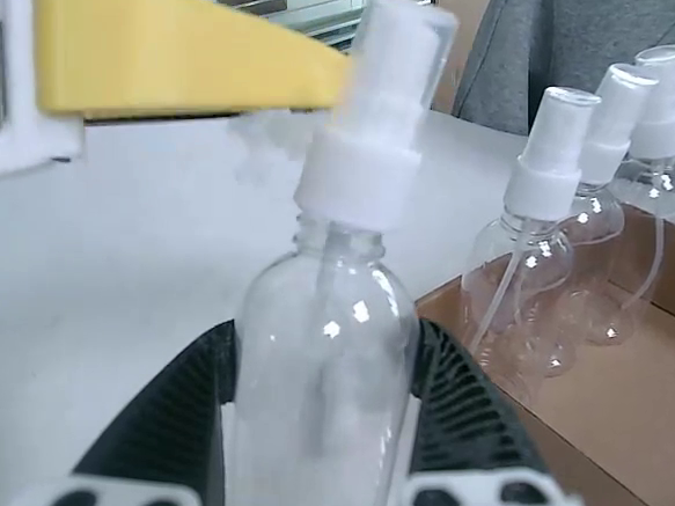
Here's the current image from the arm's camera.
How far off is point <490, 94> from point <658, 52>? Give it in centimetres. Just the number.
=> 29.8
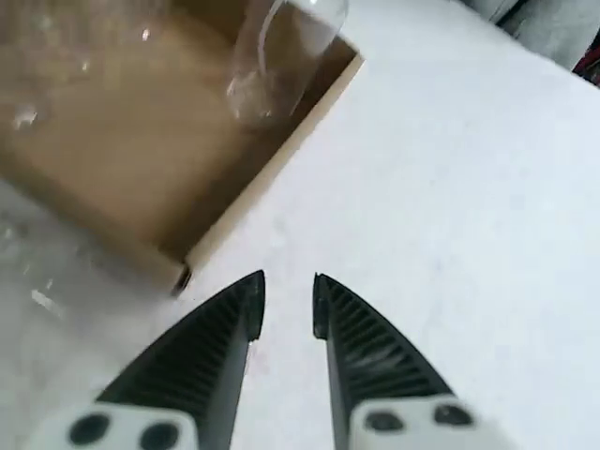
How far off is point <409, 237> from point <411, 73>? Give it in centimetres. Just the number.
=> 14.2
